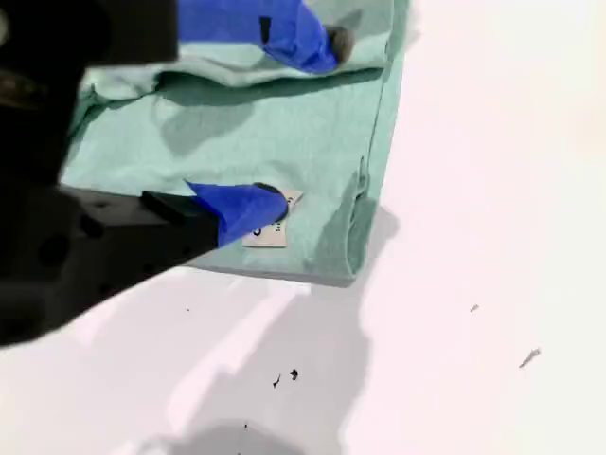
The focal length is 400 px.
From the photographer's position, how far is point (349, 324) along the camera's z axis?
5.59 inches

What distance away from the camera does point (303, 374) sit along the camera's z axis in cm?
13.8
